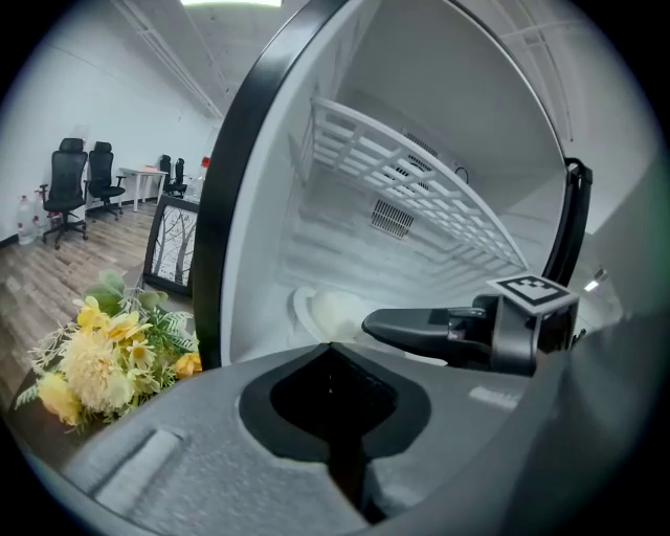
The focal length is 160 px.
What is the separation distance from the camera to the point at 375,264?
0.323 m

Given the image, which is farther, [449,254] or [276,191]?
[449,254]

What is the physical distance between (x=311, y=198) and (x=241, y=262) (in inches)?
8.35

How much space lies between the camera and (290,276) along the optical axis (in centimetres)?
30.2

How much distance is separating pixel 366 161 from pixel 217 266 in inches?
6.22

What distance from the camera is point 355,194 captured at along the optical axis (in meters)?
0.268

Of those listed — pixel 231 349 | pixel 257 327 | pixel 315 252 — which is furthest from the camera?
pixel 315 252

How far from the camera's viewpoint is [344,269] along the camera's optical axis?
31.8cm

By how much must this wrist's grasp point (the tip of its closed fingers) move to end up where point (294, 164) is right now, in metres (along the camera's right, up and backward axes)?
(-0.038, 0.134, -0.002)

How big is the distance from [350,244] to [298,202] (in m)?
0.123

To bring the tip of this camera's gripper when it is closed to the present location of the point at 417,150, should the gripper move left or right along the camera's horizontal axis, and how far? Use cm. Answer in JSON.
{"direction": "right", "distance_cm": 5.0}

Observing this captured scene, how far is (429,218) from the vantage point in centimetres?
24.9

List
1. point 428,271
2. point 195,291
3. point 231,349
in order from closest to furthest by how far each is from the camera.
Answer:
point 195,291
point 231,349
point 428,271

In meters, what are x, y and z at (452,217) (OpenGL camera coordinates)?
(0.163, 0.067, -0.180)

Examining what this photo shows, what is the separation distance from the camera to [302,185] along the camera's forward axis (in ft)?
0.685

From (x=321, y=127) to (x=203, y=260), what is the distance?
0.125 metres

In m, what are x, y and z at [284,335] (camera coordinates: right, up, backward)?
(-0.056, -0.080, -0.168)

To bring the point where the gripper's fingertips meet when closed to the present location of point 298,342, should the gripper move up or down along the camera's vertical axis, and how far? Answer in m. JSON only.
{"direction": "down", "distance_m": 0.033}

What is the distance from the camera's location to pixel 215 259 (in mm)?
75

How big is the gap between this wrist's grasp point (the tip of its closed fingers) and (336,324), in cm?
6.1

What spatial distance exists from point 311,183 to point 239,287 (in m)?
0.218

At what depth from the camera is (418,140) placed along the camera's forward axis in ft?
0.786

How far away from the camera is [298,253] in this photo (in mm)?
294

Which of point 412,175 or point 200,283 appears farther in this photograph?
point 412,175

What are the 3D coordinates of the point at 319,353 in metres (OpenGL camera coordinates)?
(-0.008, -0.056, -0.093)

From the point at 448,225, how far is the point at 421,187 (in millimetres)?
131
